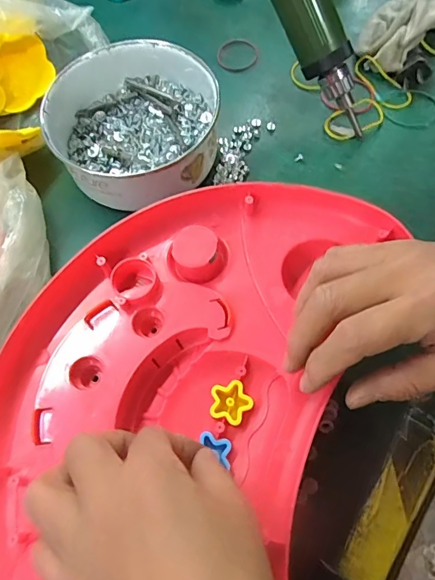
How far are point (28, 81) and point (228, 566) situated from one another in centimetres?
44.2

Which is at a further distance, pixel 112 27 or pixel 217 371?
pixel 112 27

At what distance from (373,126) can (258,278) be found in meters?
0.20

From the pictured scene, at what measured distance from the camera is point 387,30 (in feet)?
1.40

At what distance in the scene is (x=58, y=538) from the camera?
0.20 meters

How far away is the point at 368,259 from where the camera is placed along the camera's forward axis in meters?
0.24

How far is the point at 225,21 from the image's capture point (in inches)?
18.20

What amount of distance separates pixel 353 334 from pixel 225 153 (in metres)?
0.23

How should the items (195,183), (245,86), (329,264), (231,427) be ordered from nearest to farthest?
(329,264), (231,427), (195,183), (245,86)

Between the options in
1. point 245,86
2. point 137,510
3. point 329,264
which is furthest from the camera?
point 245,86

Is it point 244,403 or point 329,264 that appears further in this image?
point 244,403

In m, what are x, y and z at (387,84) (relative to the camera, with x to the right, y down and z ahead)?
(0.162, -0.195, 0.418)

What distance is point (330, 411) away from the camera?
293 millimetres

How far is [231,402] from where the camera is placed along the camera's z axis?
11.01 inches

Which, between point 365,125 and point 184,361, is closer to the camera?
point 184,361

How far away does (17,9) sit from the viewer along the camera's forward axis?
14.80 inches

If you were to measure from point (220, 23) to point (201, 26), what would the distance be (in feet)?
0.07

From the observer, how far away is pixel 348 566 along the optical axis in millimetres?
258

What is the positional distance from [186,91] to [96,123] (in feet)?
0.29

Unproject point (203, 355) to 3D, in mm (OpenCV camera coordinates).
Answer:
(-9, 43, 289)

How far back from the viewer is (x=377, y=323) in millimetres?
213

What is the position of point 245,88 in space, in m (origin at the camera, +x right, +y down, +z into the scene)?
(0.028, -0.195, 0.426)

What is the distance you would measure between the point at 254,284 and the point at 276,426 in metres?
0.10
